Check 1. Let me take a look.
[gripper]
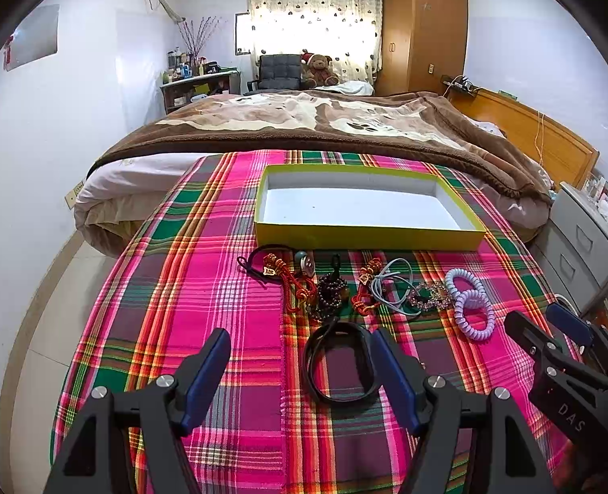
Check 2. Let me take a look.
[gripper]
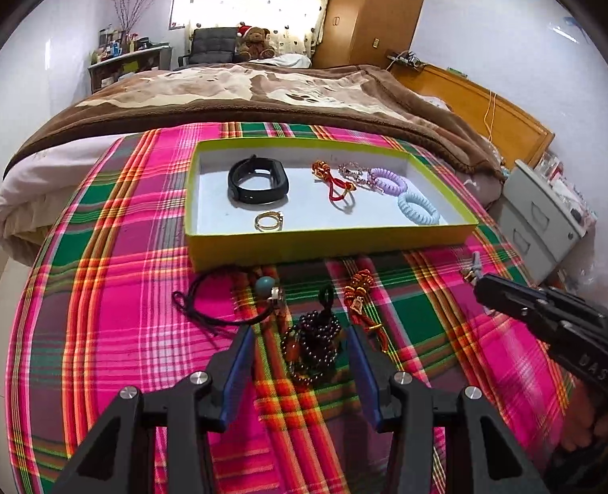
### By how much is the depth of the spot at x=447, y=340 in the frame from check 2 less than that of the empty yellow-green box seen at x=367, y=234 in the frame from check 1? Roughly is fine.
88 millimeters.

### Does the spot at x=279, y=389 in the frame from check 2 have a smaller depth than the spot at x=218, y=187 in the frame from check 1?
Yes.

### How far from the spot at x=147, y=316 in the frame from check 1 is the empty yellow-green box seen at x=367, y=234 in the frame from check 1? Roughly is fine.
226 millimeters.

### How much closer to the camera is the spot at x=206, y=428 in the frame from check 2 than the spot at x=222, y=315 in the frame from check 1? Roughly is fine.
135 millimeters.

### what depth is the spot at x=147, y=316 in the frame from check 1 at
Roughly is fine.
184 millimeters.

